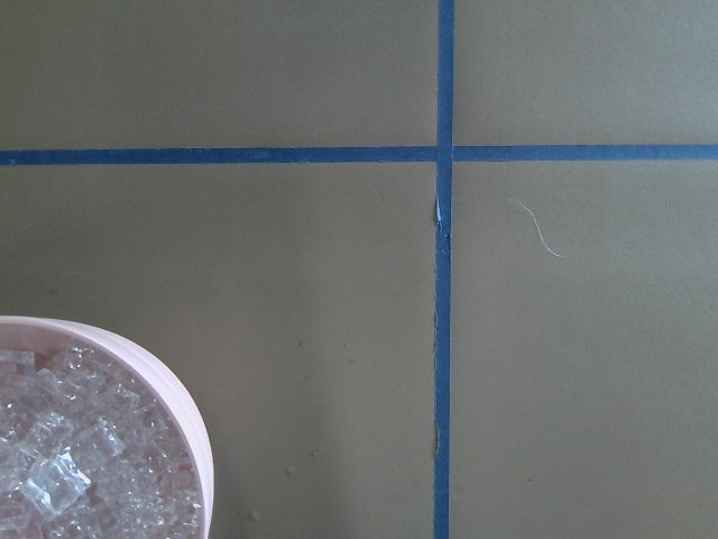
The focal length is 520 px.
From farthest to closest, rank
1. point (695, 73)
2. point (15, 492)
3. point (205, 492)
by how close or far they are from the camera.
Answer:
point (695, 73), point (15, 492), point (205, 492)

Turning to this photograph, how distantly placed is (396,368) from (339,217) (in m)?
0.110

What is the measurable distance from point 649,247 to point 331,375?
0.230 meters

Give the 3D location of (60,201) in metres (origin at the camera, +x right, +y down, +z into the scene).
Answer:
(-0.203, -0.045, 0.350)

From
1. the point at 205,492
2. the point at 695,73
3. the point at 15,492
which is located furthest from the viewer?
the point at 695,73

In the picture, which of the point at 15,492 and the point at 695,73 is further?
the point at 695,73

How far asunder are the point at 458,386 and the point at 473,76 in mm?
207

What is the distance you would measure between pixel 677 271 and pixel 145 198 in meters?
0.360

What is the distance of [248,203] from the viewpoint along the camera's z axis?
1.143 ft

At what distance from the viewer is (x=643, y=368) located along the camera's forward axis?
0.351m

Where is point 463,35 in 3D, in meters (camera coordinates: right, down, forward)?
(0.068, -0.152, 0.339)

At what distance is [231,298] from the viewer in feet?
1.157

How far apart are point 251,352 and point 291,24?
0.220m

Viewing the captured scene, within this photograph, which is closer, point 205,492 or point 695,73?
point 205,492

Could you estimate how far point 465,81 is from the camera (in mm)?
341

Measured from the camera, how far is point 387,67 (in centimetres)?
34.1

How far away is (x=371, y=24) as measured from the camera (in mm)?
340

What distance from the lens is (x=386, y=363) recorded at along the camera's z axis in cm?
35.4

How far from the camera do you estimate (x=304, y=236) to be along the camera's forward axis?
0.349 meters

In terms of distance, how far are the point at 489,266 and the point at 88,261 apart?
27.2cm

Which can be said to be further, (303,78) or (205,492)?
(303,78)

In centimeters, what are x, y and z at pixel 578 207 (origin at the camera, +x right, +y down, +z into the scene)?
(14.5, -4.0, 34.5)

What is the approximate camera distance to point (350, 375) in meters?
0.355
